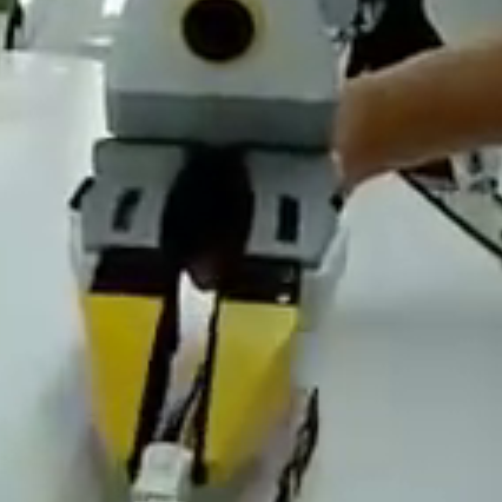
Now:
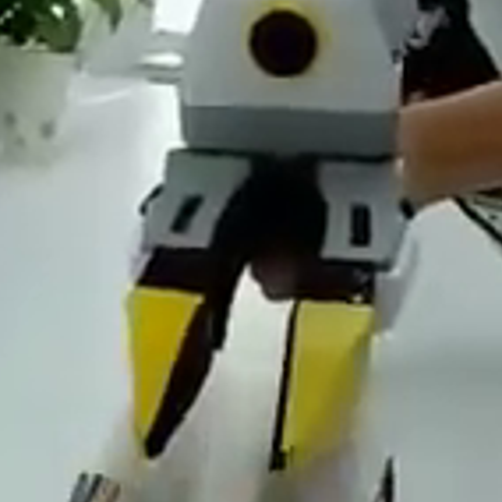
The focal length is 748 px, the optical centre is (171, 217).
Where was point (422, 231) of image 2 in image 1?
[358, 209]
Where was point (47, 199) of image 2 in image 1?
out of view
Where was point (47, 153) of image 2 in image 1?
out of view
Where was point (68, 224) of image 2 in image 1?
out of view
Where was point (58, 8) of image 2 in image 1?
out of view
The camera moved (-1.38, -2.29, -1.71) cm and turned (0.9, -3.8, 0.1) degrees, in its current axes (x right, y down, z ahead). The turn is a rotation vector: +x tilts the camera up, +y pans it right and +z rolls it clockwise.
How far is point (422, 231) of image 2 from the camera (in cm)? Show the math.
Same point in image 1: (358, 209)
Lens distortion: too large to triangulate
Depth ≈ 66.1 cm
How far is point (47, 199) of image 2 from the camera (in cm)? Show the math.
Same point in image 1: out of view, so can't triangulate
Depth ≈ 61.2 cm
